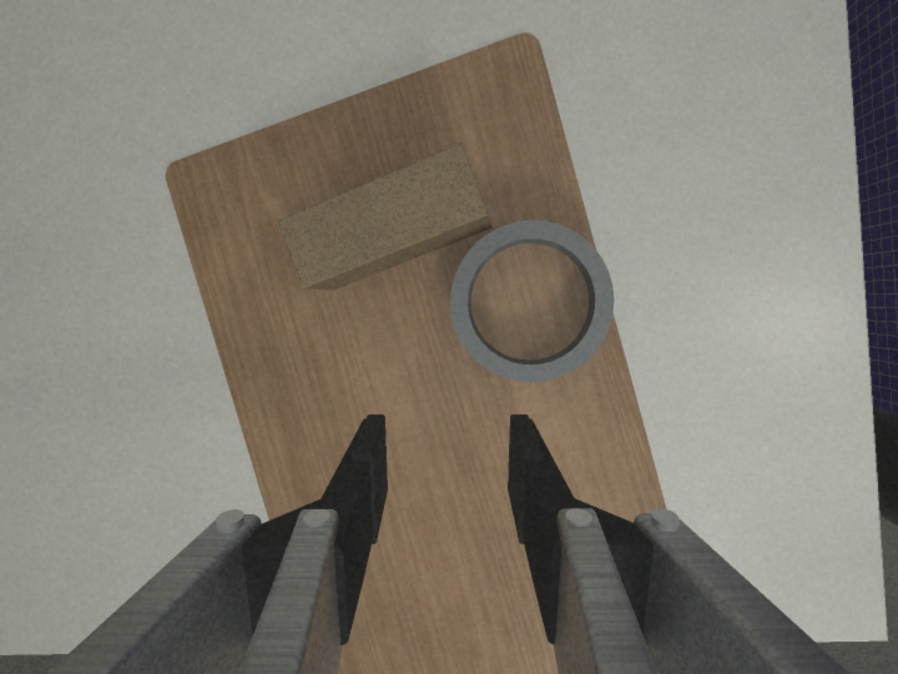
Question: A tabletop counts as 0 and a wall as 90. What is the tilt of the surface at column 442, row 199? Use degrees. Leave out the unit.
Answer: 0

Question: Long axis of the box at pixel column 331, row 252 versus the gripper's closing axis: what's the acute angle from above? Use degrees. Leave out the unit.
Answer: 20

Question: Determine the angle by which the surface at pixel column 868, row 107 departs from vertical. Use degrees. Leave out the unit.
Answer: 0

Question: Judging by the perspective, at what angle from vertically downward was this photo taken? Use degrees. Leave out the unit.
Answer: 9

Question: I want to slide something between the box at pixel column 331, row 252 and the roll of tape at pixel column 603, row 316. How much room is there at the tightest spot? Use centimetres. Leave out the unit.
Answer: 0.5

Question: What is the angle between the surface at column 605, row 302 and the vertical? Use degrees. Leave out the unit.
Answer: 90

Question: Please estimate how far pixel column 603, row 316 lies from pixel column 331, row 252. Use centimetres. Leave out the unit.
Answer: 16.4

